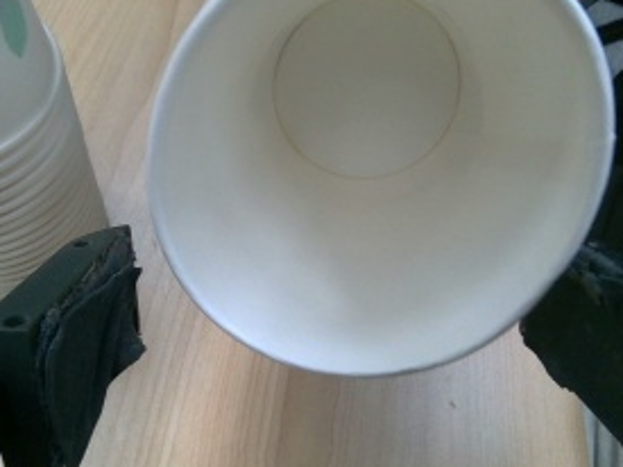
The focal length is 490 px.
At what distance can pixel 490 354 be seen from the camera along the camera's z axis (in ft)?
0.765

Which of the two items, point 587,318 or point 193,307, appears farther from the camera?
point 193,307

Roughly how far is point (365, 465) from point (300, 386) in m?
0.041

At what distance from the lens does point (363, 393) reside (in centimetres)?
21.1

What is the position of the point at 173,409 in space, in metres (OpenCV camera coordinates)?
(-0.056, 0.070, 0.192)

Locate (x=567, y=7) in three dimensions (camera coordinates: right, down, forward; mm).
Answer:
(36, -32, 73)

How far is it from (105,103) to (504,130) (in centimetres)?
21.9

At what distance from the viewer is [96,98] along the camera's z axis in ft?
0.841

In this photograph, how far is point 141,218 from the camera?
22.8cm

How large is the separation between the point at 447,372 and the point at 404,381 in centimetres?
2.2

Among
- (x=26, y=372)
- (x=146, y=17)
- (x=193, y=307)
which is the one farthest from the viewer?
(x=146, y=17)

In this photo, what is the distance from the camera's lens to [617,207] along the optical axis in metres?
0.285

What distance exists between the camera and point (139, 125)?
0.832 ft

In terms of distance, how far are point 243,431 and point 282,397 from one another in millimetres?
21

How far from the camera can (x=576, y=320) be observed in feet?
0.290

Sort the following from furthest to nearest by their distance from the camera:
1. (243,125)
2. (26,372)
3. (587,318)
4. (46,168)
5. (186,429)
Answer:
(186,429) > (46,168) > (243,125) > (587,318) > (26,372)

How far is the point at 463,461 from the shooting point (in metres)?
0.207

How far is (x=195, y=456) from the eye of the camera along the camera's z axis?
185 millimetres

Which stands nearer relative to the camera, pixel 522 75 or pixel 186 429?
pixel 522 75

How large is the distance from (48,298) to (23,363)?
0.011 m

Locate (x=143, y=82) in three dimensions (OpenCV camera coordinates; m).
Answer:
(-0.093, -0.083, 0.268)

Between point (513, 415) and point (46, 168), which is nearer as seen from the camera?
point (46, 168)

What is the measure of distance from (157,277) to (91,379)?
0.468ft
